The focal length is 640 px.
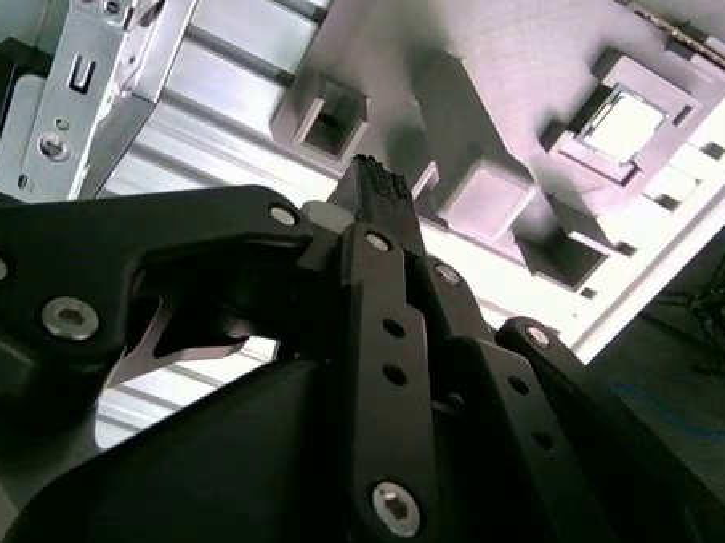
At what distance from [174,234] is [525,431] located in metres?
0.058

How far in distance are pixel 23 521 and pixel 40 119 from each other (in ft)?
0.520

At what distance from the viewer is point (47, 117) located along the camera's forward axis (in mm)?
182

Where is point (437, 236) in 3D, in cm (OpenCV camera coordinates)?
(4.8, -2.3, 41.9)

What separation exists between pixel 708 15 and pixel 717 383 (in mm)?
1627

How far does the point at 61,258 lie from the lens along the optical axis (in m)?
0.080

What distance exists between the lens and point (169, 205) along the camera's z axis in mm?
102

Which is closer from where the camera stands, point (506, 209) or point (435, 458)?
point (435, 458)

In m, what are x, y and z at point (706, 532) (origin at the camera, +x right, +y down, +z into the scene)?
(0.046, 0.035, 0.089)

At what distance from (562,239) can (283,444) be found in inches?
14.33

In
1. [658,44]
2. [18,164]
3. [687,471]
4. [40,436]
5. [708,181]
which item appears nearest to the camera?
[40,436]

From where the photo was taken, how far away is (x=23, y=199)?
7.85 inches

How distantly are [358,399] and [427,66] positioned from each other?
29.8 centimetres

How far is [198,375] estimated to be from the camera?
481 mm

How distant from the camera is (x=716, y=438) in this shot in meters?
1.851

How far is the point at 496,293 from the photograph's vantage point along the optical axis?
44.8cm

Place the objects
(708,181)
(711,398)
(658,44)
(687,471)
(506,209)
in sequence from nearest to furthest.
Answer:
(687,471) < (506,209) < (658,44) < (708,181) < (711,398)

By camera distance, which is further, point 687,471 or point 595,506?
point 687,471

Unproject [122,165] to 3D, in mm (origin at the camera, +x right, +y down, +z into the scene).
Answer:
(-147, -65, 377)

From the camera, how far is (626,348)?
5.337 ft

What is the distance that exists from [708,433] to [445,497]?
204.2 cm

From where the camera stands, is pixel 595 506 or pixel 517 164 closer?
pixel 595 506

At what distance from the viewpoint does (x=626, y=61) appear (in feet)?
1.099
